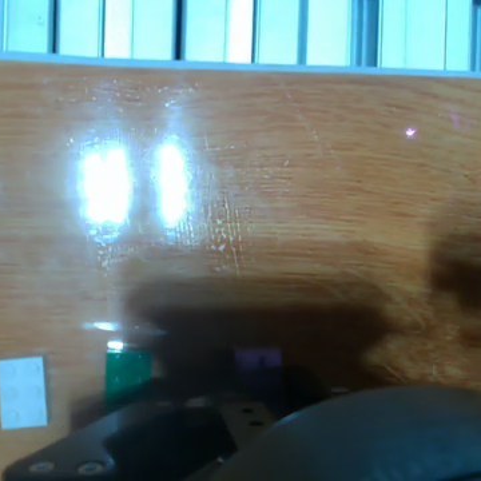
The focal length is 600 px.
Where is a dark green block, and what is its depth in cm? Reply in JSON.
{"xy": [127, 372], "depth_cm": 21.5}
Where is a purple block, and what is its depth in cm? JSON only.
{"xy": [258, 360], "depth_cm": 21.7}
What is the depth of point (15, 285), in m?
0.223
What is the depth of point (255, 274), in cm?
22.3
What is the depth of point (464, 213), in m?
0.223
